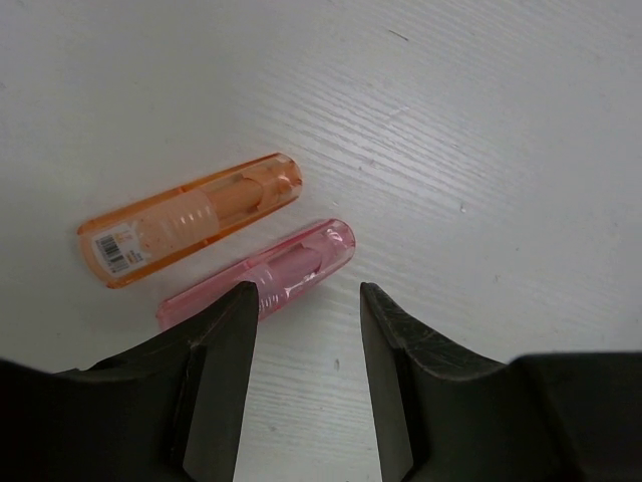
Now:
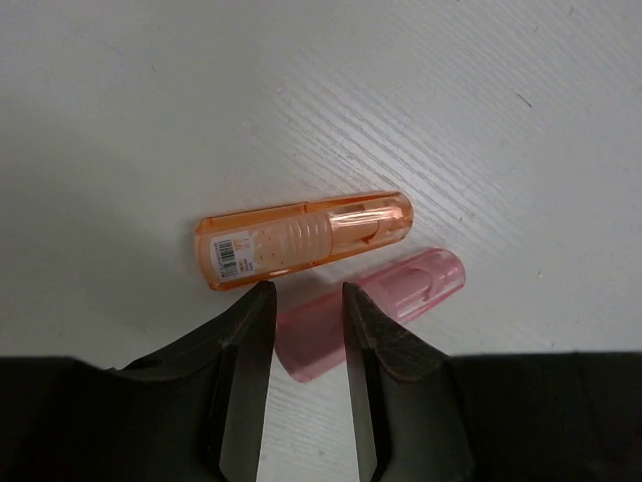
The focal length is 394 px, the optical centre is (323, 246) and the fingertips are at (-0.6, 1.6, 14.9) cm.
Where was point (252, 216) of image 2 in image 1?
[130, 207]
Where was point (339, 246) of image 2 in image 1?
[228, 219]
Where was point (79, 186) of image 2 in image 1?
out of view
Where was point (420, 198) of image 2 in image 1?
[311, 156]
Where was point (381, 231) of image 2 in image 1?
[268, 196]
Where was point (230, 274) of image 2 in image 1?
[121, 269]
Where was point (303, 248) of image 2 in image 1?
[189, 228]
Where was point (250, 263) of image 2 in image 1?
[138, 254]
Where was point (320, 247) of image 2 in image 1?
[207, 224]
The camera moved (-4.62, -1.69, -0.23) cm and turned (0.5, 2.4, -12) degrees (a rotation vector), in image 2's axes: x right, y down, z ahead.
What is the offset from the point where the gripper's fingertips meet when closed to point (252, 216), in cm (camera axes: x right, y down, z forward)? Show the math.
Same point in image 1: (130, 207)
Lens distortion: small
With the camera's turn undone = (130, 207) rotated by (-0.5, -2.4, 12) degrees = (122, 168)
Shift in x = 122 - 252 = -130 px
Pixels from centre = 122 - 323 = -201 px
Depth = (focal length × move right - pixels from centre × move ahead) / shift = (394 × (-4.62) - (-201) × (-0.23)) / (-130) = (-1820.28 - 46.23) / (-130) = -1866.51 / (-130) = 14.4 cm
Right of the camera = (x - centre x) × depth / focal length = (252 - 323) × 14.4 / 394 = -2.6 cm
Down from the camera = (y - centre y) × depth / focal length = (216 - 246) × 14.4 / 394 = -1.1 cm
From the fingertips = (right, down, depth) - fingertips = (-2.6, -1.1, 14.4) - (-0.6, 1.6, 14.9) = (-2.0, -2.7, -0.5) cm
If I closed now, would that point be between the fingertips? no
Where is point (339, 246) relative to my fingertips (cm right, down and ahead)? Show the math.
Same point in image 1: (228, 219)
Lens distortion: small
With the camera's turn undone = (228, 219) rotated by (-0.5, -2.4, 12) degrees = (218, 201)
Shift in x = 218 - 339 = -121 px
Pixels from centre = 218 - 323 = -105 px
Depth = (focal length × move right - pixels from centre × move ahead) / shift = (394 × (-4.62) - (-105) × (-0.23)) / (-121) = (-1820.28 - 24.15) / (-121) = -1844.43 / (-121) = 15.2 cm
Right of the camera = (x - centre x) × depth / focal length = (339 - 323) × 15.2 / 394 = 0.6 cm
Down from the camera = (y - centre y) × depth / focal length = (246 - 246) × 15.2 / 394 = 0.0 cm
From the fingertips = (right, down, depth) - fingertips = (0.6, 0.0, 15.2) - (-0.6, 1.6, 14.9) = (1.2, -1.6, 0.3) cm
If I closed now, would that point be between the fingertips? maybe
